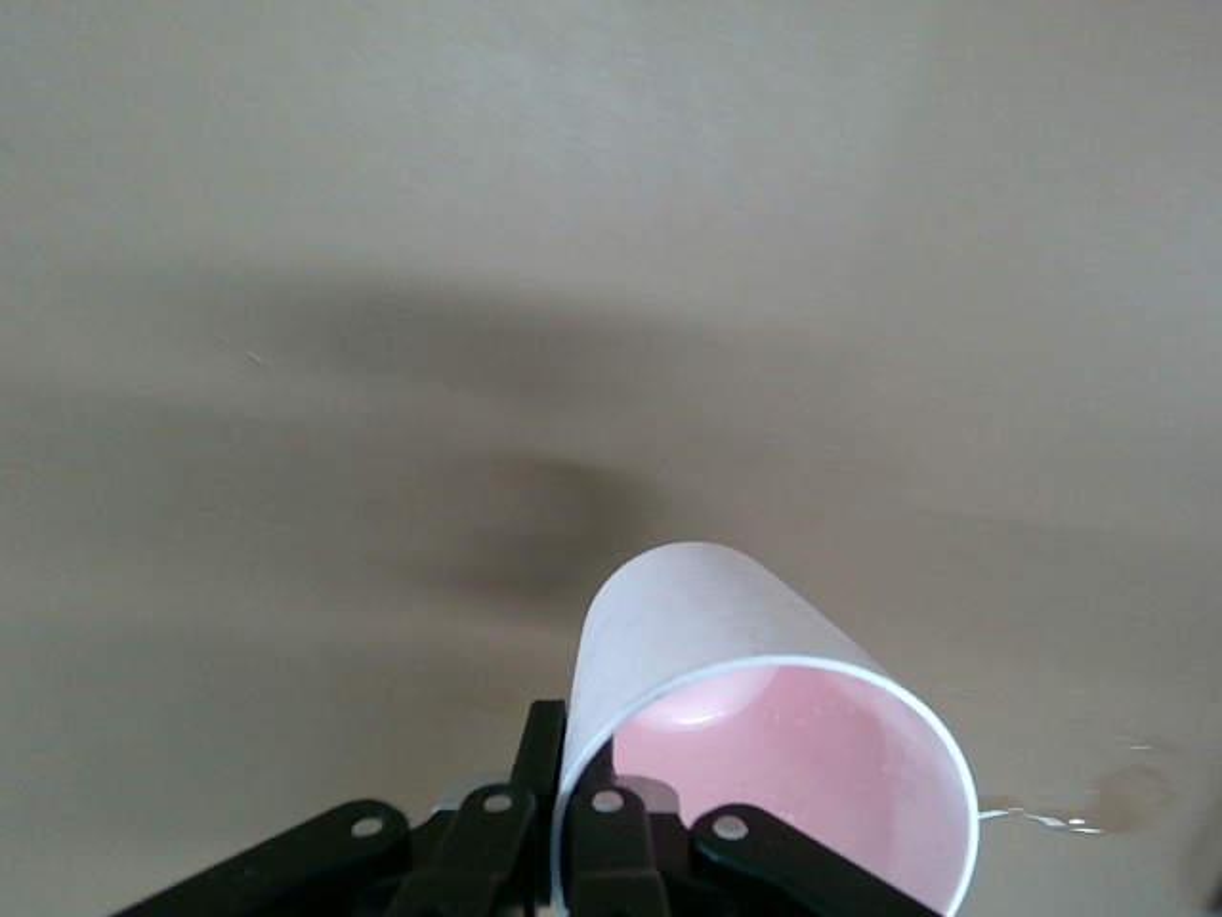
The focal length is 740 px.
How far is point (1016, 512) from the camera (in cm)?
35.3
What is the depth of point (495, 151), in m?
0.276
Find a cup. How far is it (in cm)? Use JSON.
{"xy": [732, 696], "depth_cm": 21.2}
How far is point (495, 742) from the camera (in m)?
0.369
